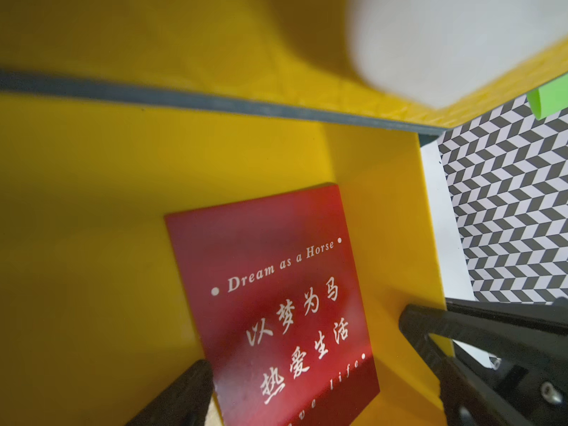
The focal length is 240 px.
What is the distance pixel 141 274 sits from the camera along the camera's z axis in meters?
0.092

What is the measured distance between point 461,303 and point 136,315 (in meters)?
0.153

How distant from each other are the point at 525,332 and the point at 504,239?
52.6 centimetres

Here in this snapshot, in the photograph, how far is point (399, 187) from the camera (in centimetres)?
12.0

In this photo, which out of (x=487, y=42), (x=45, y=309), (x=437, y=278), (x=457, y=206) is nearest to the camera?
(x=487, y=42)

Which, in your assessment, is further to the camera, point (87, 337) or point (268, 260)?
point (268, 260)

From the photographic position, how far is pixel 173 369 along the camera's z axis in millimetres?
94

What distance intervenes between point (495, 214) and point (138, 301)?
2.101 feet

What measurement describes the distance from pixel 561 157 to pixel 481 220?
0.541 ft

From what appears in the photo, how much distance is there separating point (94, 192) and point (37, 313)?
3.8 cm

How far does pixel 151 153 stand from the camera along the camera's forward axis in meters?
0.097

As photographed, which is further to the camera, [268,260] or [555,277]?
[555,277]

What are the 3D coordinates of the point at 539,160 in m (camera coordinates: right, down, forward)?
(0.491, -0.095, 0.413)

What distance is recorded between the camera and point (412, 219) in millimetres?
119

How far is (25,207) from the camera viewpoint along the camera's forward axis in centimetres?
8.2

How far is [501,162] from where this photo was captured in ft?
1.506

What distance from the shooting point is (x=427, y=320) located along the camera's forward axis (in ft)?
0.381

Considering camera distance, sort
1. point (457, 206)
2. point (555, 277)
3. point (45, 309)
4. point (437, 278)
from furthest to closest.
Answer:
point (457, 206) → point (555, 277) → point (437, 278) → point (45, 309)

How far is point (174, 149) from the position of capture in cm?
10.1

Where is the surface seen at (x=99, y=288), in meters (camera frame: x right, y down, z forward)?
(-0.061, 0.024, 0.086)

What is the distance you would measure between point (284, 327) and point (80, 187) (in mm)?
95

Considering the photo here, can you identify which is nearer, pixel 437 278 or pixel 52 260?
pixel 52 260

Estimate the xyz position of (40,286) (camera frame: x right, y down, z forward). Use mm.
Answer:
(-75, 22, 81)
